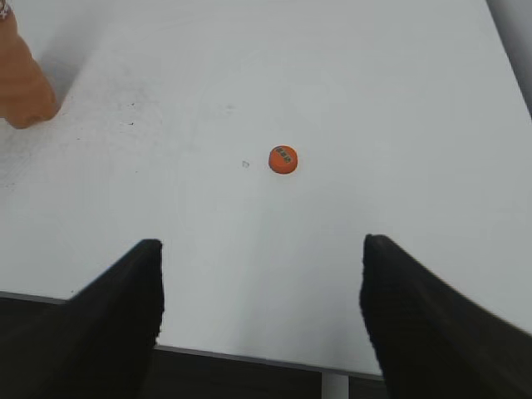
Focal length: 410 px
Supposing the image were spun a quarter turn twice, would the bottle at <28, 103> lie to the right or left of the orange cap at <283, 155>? Right
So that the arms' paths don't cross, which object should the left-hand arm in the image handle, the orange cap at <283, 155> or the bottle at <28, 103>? The bottle
